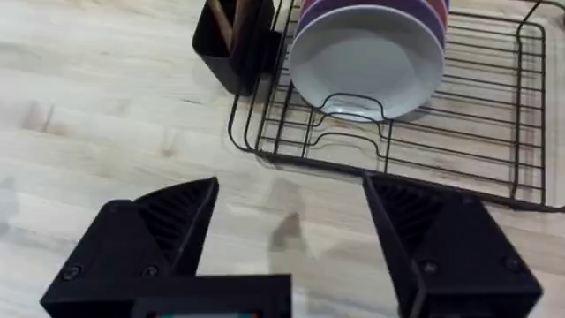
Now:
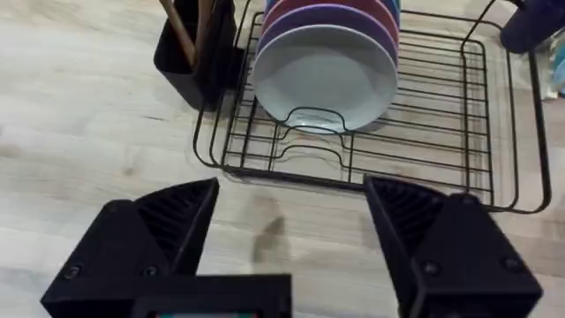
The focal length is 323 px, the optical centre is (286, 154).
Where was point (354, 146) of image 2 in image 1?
[392, 135]
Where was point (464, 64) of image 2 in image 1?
[520, 50]
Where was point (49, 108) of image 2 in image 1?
[95, 89]
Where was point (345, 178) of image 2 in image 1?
[381, 169]
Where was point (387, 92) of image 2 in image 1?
[432, 79]
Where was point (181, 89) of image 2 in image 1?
[218, 73]
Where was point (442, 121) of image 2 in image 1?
[491, 111]
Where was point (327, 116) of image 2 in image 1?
[365, 103]
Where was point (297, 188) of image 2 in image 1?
[330, 176]
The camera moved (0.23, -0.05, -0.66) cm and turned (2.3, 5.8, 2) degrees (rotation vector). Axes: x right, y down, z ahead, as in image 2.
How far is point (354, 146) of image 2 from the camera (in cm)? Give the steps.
In image 1: (392, 135)
Lens distortion: small
With the camera's turn undone = (392, 135) rotated by (-2.3, -5.8, -2) degrees = (356, 145)
Shift in x = 356 - 354 = 2 px, too small to triangulate
Depth ~ 46.1 cm
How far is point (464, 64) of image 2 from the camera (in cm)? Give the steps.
In image 1: (520, 50)
Lens distortion: small
With the camera's turn undone = (520, 50) rotated by (-2.3, -5.8, -2) degrees = (468, 63)
Shift in x = 468 - 464 = 4 px, too small to triangulate
Depth ~ 50.4 cm
